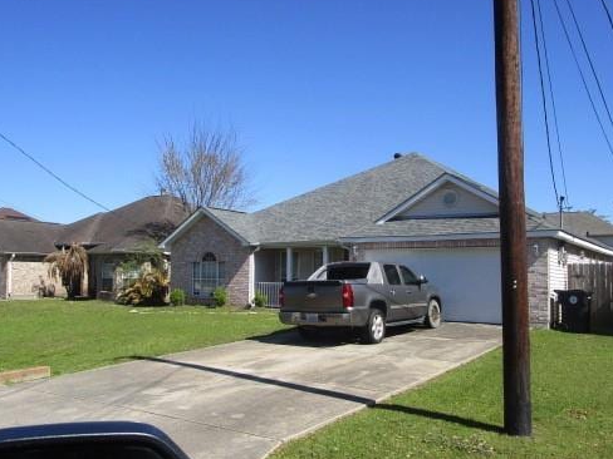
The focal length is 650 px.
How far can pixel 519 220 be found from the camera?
6.89 meters

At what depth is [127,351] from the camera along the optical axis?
1307 centimetres

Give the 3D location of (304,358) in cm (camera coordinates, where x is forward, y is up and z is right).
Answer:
(1214, -240, -4)

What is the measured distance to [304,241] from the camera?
24.7 m

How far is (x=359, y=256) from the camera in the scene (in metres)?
21.1

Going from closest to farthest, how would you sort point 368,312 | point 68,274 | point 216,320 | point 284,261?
1. point 368,312
2. point 216,320
3. point 284,261
4. point 68,274

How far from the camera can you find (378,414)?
760 centimetres

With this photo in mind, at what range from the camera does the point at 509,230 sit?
22.6 feet

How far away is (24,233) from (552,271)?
32621 millimetres

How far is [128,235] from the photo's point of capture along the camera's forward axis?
34.4m

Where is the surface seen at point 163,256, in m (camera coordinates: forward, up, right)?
(31.16, -1.30, -6.82)

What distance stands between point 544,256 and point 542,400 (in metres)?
10.1

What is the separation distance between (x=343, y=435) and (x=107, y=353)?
7.78 meters

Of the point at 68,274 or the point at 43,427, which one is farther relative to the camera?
the point at 68,274

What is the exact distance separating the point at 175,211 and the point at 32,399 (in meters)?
29.9

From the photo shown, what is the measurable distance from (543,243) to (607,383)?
28.4 ft

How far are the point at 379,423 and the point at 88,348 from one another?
8.87 metres

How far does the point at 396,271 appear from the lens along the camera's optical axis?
51.8ft

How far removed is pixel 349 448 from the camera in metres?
6.18

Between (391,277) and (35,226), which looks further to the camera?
(35,226)

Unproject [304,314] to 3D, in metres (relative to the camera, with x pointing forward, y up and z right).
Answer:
(14.03, -1.83, -0.04)

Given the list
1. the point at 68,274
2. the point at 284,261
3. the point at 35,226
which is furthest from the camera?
the point at 35,226

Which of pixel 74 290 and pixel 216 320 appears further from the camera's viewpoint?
pixel 74 290
